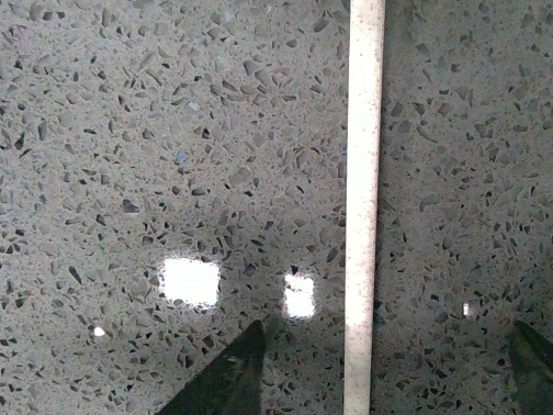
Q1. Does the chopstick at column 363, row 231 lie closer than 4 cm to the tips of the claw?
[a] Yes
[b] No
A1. a

